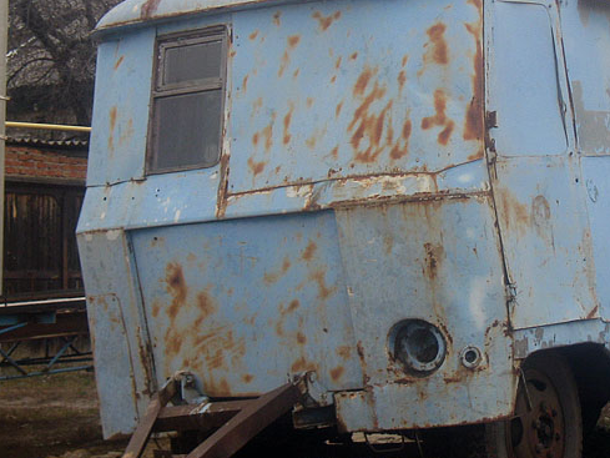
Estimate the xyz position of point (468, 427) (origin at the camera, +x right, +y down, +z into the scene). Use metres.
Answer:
(0.78, 0.94, 6.71)

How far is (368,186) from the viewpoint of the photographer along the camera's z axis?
658 centimetres

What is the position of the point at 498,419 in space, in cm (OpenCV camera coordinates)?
(90, 89, 656)

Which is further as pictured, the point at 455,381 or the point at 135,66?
the point at 135,66

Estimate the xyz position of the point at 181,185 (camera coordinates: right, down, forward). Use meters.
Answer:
(-0.63, -0.22, 7.21)

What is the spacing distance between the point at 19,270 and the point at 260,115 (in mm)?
11587

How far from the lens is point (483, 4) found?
22.2 ft

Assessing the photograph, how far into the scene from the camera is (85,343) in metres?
11.8

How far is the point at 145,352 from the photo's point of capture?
7364mm

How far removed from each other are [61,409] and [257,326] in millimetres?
6712

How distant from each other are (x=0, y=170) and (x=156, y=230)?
15.3 feet

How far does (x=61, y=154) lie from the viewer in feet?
61.5

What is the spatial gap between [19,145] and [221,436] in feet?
40.3

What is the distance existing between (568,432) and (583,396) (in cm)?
75

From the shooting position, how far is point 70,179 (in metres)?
18.7

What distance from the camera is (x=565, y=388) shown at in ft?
23.9

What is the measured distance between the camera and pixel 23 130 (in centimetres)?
2130

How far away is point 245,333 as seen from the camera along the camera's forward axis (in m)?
7.00

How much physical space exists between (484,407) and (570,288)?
837 millimetres
